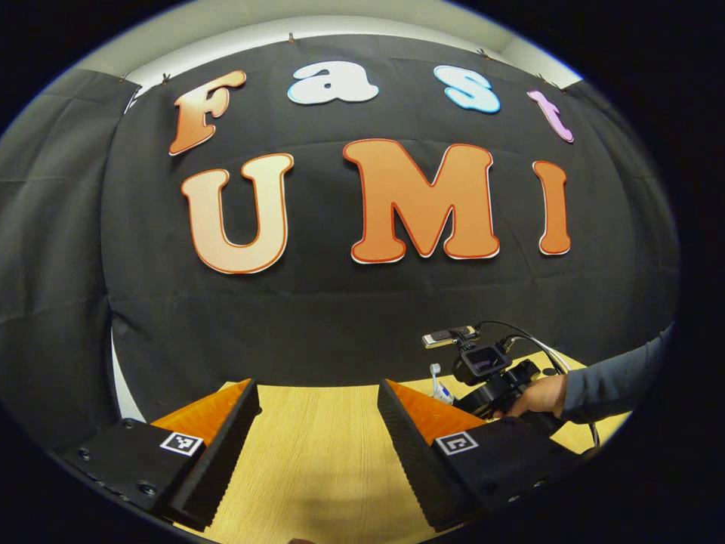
What's the depth to the wooden desktop seen at 303,453?
A: 32.2 inches
B: 70.5 inches
C: 154.3 inches
D: 14.7 inches
D
how far away is the surface at 344,336 from the camera in this shot
A: 24.1 inches
B: 16.0 inches
A
If I'm looking through this camera, how far away is the surface at 495,273?
A: 42.5 inches
B: 13.2 inches
C: 23.7 inches
C
Between the wooden desktop seen at 303,453 and the surface at 407,262, what's the distance?
A: 37.2 inches
B: 22.0 inches
C: 13.0 inches
D: 62.9 inches
B
